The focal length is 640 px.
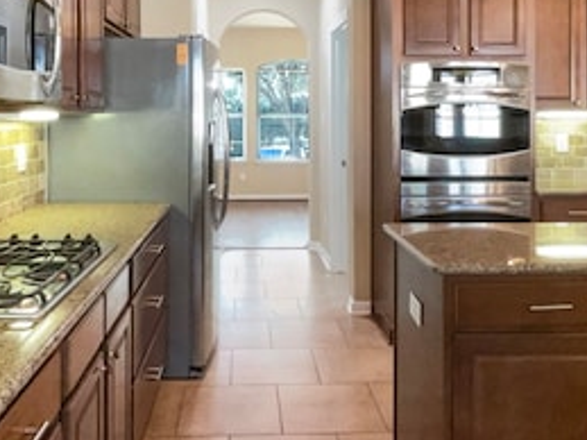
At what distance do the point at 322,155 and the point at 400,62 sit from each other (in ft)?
6.72

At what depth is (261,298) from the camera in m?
4.76

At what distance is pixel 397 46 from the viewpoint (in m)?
3.55

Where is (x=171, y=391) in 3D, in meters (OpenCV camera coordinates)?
(-0.59, 0.78, 3.21)

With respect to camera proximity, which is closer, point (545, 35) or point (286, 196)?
point (545, 35)

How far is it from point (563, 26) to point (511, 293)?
2.58 m

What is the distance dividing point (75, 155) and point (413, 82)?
6.13ft

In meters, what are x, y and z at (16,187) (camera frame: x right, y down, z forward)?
(-1.20, -0.16, 2.75)

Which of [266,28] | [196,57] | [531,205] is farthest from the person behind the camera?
[266,28]

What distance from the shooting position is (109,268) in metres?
1.90

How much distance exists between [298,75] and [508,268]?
25.5 feet

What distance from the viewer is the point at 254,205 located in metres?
9.22

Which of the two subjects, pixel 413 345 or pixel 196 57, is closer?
pixel 413 345

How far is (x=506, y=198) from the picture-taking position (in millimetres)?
3690

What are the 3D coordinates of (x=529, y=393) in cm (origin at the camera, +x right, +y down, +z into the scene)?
(68, 48, 203)

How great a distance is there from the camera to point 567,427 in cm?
206

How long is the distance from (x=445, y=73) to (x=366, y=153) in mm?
872

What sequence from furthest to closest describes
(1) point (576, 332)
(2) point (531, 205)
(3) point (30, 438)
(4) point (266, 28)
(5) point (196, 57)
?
(4) point (266, 28)
(2) point (531, 205)
(5) point (196, 57)
(1) point (576, 332)
(3) point (30, 438)

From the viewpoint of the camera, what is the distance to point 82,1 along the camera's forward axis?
2512 mm

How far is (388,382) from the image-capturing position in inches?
132

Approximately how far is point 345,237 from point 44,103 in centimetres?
335

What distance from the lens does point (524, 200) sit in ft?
12.1

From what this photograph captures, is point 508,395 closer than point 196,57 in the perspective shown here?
Yes
